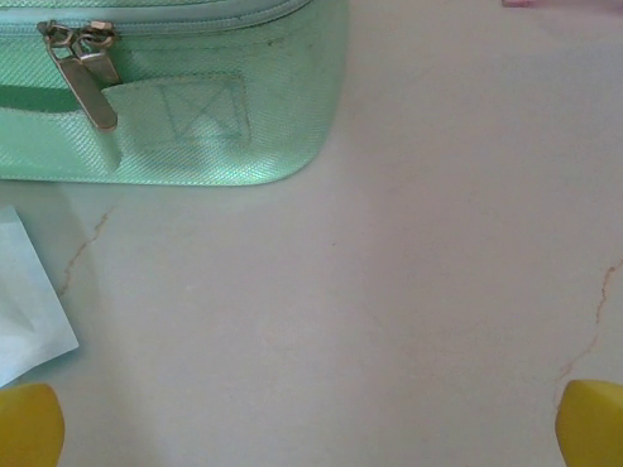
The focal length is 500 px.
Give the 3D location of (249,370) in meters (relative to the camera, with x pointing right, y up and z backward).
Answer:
(-0.021, -0.047, -0.170)

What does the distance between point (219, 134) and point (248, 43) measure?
0.138 ft

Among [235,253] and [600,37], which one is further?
[600,37]

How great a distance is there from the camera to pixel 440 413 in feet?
0.52

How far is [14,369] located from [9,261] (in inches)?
1.83

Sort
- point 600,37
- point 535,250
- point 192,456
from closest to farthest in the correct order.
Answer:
1. point 192,456
2. point 535,250
3. point 600,37

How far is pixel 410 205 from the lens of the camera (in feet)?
0.70

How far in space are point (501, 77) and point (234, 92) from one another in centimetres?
16.0

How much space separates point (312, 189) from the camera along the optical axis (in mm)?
224

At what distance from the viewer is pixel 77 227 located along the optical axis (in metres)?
0.22

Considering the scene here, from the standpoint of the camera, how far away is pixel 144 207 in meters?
0.22

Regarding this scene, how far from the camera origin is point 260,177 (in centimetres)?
22.1

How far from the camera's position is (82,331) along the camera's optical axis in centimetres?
18.3

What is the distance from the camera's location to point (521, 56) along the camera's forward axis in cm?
28.4

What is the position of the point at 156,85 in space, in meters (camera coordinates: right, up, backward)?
(-0.057, 0.054, -0.179)

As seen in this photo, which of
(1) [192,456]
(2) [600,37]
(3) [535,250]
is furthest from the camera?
(2) [600,37]

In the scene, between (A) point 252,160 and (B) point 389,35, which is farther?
(B) point 389,35

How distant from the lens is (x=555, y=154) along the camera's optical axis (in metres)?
0.23

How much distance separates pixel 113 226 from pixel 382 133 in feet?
0.44

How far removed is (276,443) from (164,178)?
12.5 centimetres

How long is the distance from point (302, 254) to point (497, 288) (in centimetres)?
7.5

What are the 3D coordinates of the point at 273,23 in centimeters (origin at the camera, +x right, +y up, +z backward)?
(-1.3, 7.4, -17.2)
